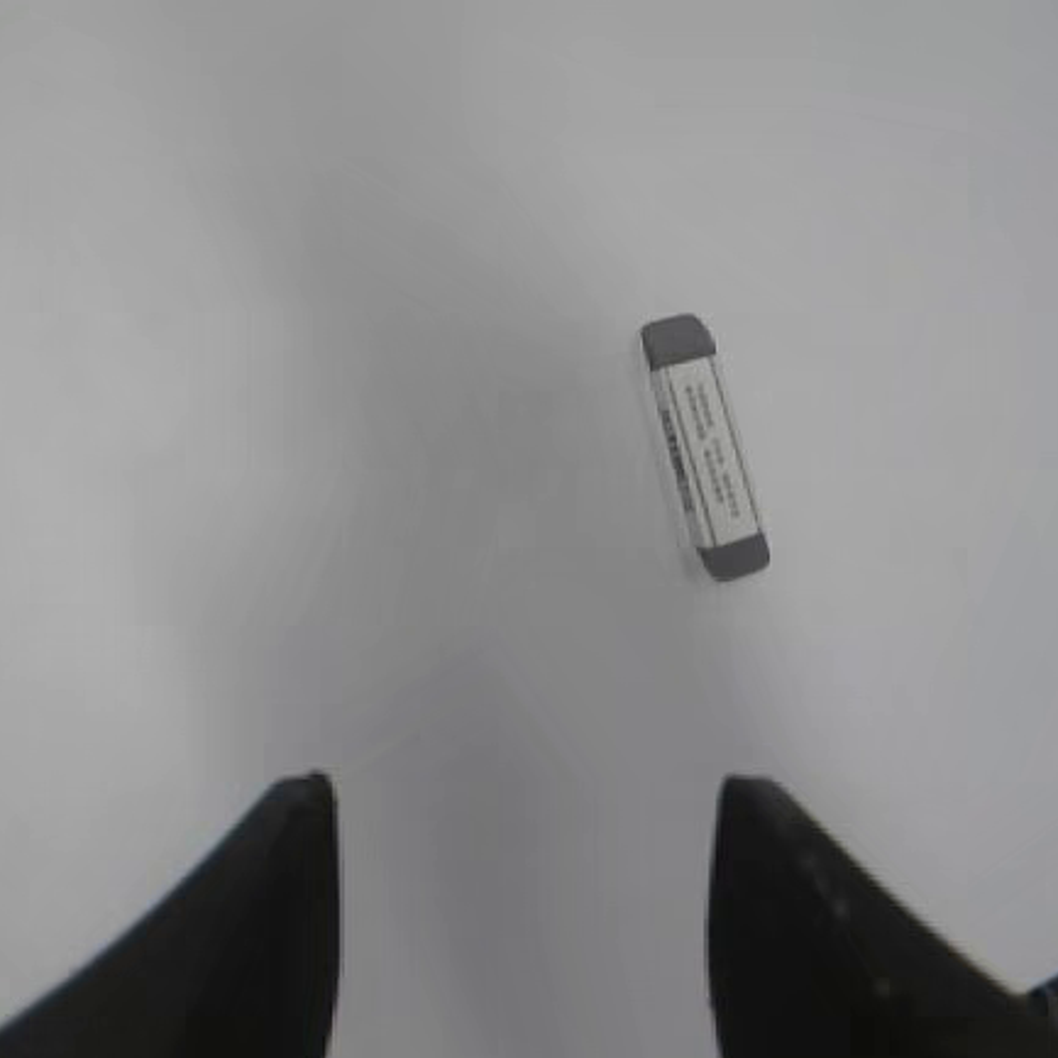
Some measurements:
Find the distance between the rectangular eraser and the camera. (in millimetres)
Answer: roughly 293 mm
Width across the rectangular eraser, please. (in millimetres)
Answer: roughly 17 mm
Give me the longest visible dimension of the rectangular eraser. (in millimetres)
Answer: roughly 66 mm
